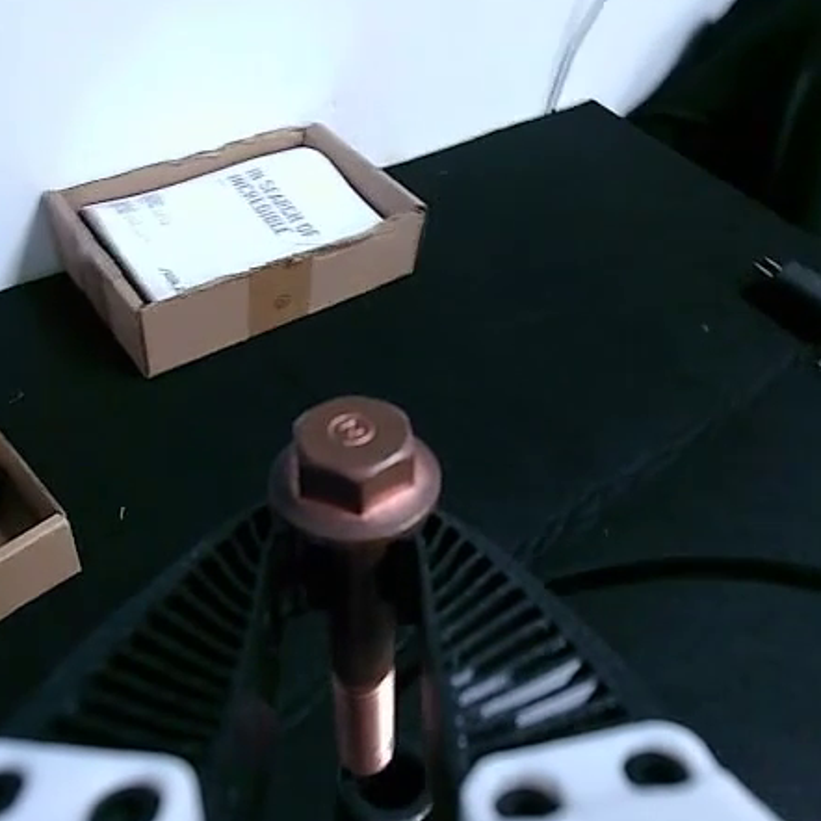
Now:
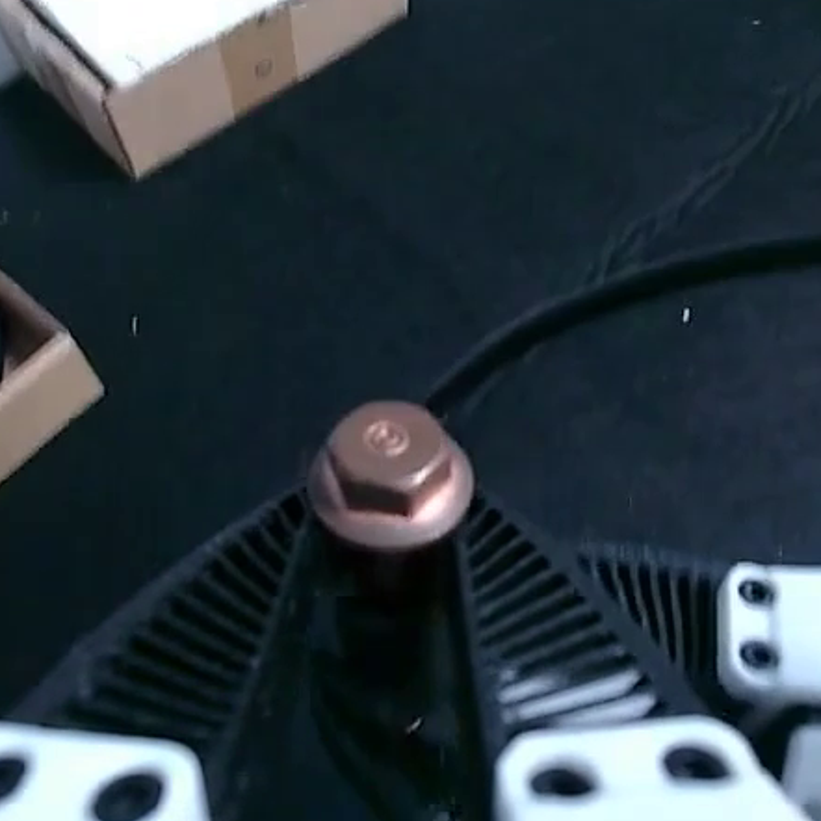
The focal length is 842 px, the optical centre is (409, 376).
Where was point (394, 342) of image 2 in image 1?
hidden
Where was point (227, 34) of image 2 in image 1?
[257, 271]
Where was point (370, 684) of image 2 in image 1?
moved
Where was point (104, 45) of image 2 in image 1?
[148, 262]
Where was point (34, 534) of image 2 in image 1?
out of view
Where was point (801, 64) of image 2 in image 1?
[741, 368]
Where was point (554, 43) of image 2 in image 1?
[533, 318]
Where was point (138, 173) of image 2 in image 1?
[152, 372]
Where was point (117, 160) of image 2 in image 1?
[135, 359]
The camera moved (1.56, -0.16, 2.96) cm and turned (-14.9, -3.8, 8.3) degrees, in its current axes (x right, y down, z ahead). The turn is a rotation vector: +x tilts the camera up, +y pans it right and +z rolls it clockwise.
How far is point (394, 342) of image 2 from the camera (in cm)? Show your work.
In image 1: hidden, so can't triangulate
Estimated depth ~ 33.4 cm
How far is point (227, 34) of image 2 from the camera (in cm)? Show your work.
In image 1: (257, 271)
Lens distortion: small
With the camera's turn undone = (257, 271) rotated by (14.9, 3.8, -8.3) degrees = (275, 60)
Disparity in x = 275 - 227 = 48 px
Pixels from centre = 275 - 409 = -134 px
Depth = (focal length * move right - pixels from centre * move ahead) / disparity = (842 * 1.56 - (-134) * 2.96) / 48 = (1313.52 - (-396.64)) / 48 = 1710.16 / 48 = 35.6 cm
